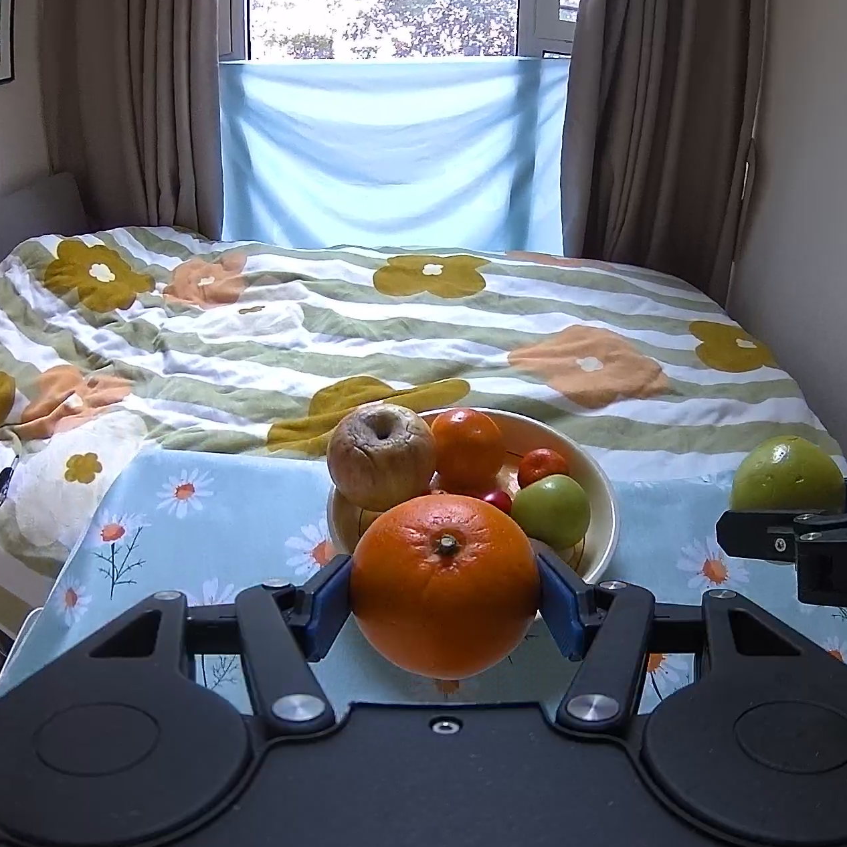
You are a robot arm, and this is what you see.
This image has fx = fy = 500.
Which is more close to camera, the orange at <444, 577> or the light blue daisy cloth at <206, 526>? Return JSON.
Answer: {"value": "orange"}
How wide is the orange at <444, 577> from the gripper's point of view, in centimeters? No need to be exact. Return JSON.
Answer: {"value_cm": 5}
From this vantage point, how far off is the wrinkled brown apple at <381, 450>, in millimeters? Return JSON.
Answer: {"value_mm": 303}
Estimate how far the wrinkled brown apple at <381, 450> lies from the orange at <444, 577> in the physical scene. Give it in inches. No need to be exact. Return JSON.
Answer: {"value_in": 7}
